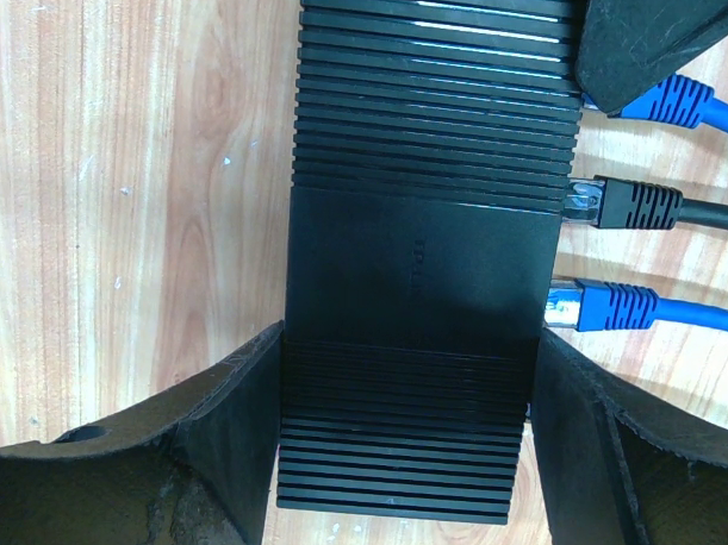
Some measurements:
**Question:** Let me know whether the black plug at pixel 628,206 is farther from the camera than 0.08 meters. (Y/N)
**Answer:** Y

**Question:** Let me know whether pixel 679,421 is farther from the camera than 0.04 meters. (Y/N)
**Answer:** Y

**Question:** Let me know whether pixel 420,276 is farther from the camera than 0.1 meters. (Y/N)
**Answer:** Y

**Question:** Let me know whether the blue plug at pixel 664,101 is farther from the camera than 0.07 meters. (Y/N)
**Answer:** Y

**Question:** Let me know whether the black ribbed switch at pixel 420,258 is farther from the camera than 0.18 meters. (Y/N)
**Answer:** N

